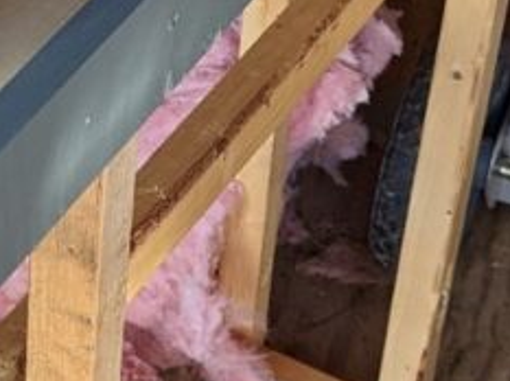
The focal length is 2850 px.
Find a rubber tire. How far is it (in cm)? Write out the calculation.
Location: (412, 143)
Endpoints: (368, 248), (504, 42)
Span in pixels = √((504 − 368)² + (248 − 42)²) = 247 px
Real span ≈ 16.1 cm
Depth = focal length × real span ÷ span in pixels = 2850 × 16.1 ÷ 247 = 185.8 cm
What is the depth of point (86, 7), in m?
1.057
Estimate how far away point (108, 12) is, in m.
1.054
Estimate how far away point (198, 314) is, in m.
1.772
